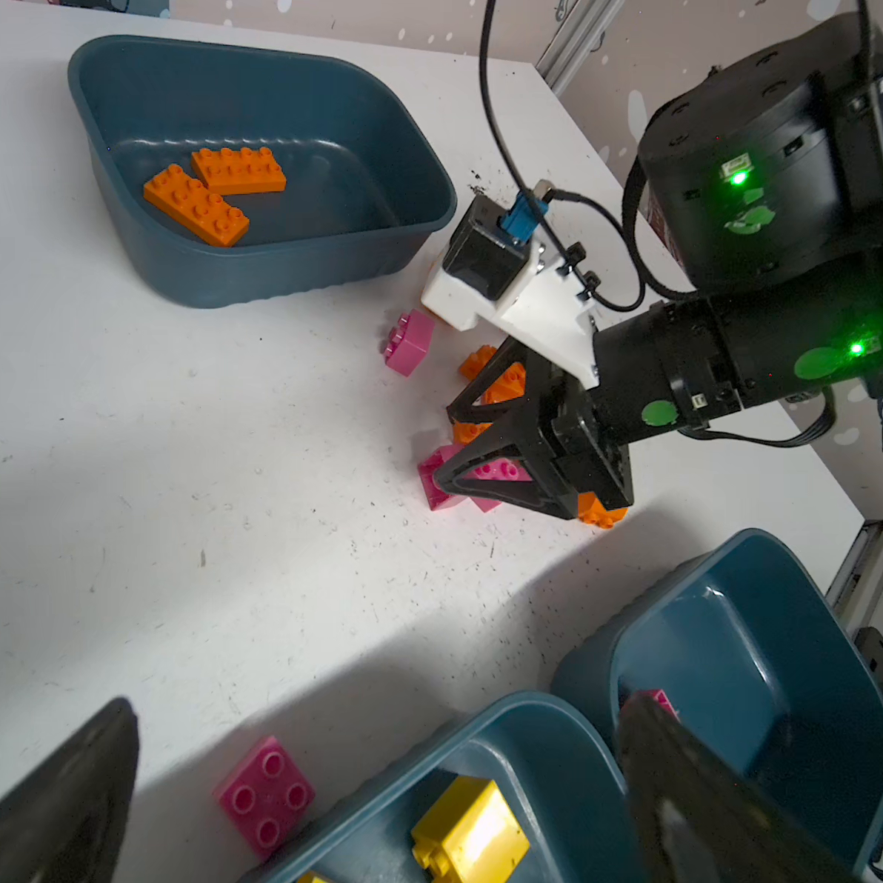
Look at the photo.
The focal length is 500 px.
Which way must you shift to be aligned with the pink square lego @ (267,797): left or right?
Left
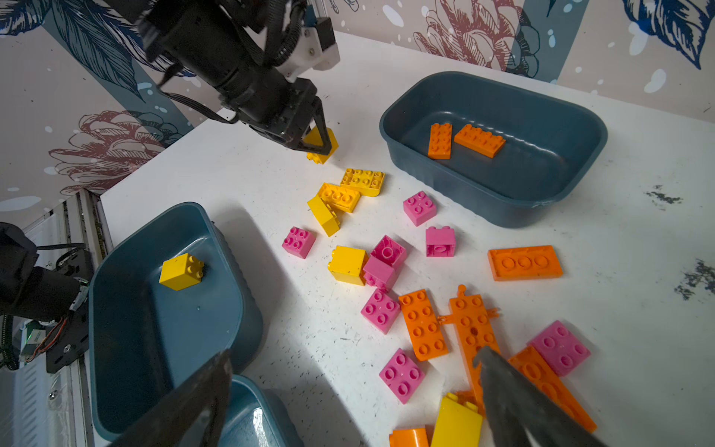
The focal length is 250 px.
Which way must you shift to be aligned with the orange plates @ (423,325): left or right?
Right
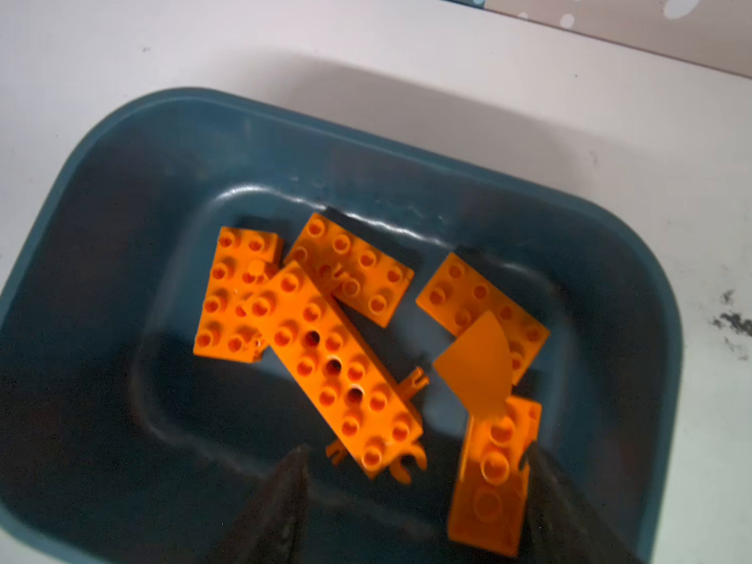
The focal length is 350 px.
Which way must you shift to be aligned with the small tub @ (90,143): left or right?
Left
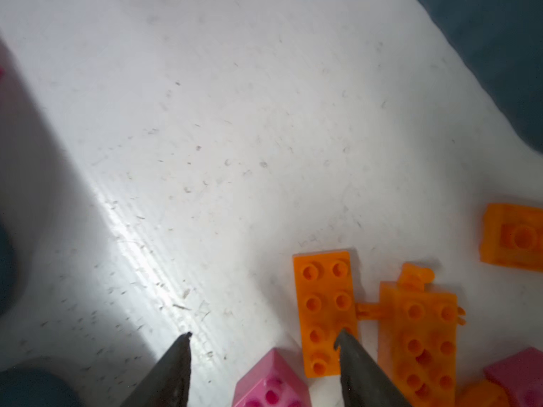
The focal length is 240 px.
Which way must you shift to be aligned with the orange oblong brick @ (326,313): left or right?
Right
